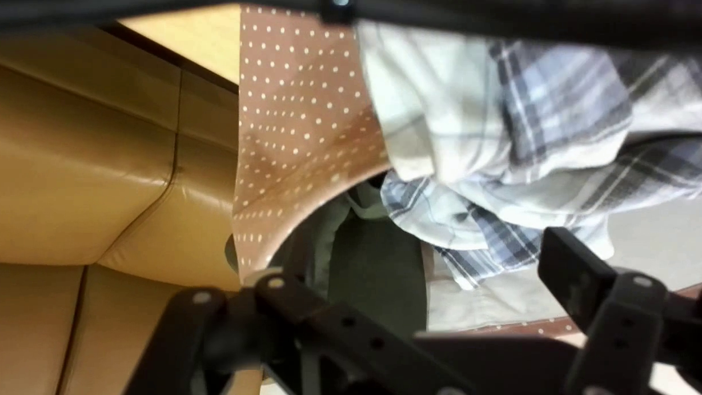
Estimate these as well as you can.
What is the depth value of the tan leather sofa at (85, 195)? 0.804m
Looking at this photo, is the spot at (215, 192) or the dark olive garment at (377, 270) farther from where the picture was taken? the spot at (215, 192)
The dark olive garment at (377, 270) from the tan leather sofa at (85, 195), distance? 0.663m
How far is the spot at (79, 229) from the spot at (632, 204)? 1.003m
How far is the spot at (453, 315) from me, looking through this camera? 0.433m
how far is it the spot at (429, 256) to the spot at (453, 315) 0.065m
Straight-line distance, the spot at (37, 348) to the spot at (554, 210)? 1.154m
What's the distance from my viewpoint to the spot at (37, 348)? 0.957m
